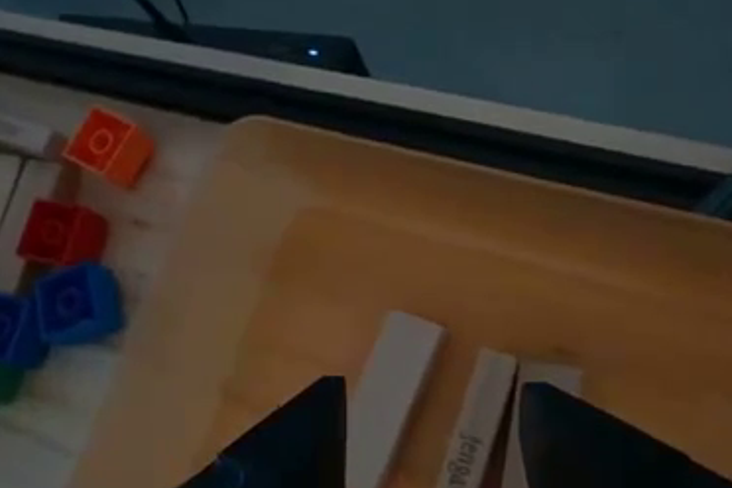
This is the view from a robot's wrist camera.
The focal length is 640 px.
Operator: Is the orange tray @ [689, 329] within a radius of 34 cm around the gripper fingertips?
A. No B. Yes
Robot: B.
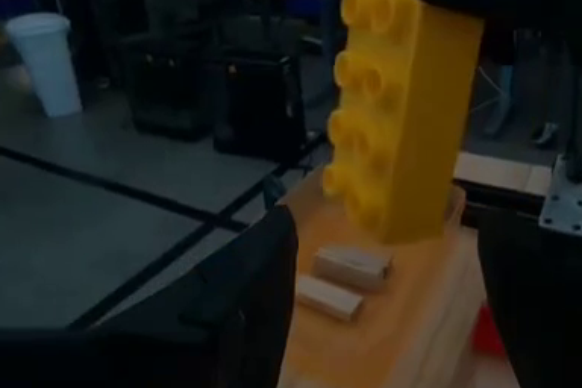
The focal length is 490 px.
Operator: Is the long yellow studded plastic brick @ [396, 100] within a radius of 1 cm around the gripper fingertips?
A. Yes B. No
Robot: B.
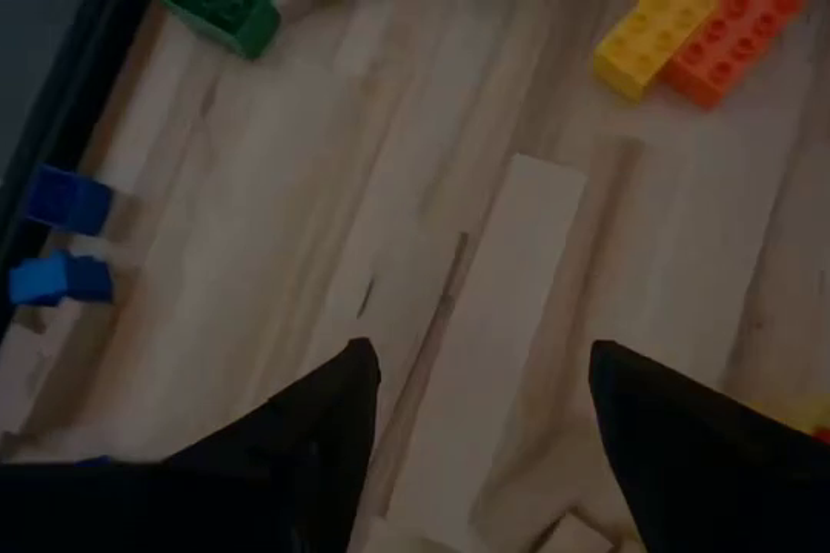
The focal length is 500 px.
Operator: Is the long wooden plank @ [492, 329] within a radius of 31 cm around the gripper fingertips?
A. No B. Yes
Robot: B.
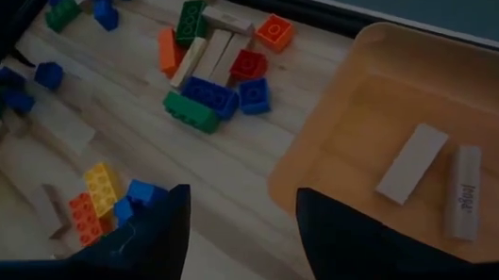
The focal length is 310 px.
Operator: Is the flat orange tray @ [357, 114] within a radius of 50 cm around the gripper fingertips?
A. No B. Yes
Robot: B.
